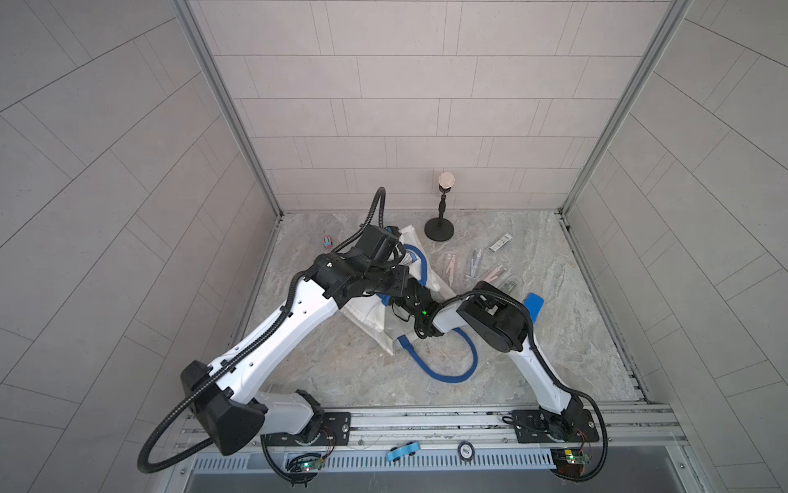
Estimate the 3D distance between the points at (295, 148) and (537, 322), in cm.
97.1
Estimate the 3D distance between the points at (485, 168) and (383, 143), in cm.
38.4
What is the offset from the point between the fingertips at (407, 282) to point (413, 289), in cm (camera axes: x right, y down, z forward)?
1.7, 2.5, 5.3
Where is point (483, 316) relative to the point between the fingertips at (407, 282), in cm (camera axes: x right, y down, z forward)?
15.1, 4.7, -12.9
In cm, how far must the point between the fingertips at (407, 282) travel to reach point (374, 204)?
25.1
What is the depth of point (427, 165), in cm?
110.7
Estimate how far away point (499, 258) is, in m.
1.084
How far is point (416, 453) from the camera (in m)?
0.706
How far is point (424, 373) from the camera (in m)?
0.820
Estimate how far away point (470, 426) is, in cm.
75.7
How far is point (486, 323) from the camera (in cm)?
58.8
